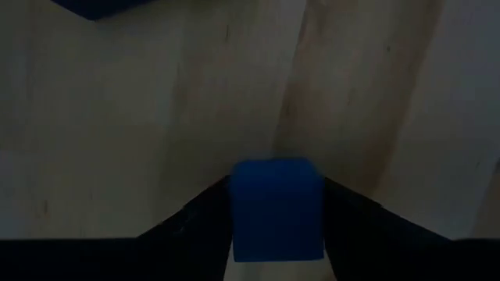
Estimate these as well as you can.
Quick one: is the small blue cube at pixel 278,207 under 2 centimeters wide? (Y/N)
N.
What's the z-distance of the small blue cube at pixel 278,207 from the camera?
8.7 centimeters.
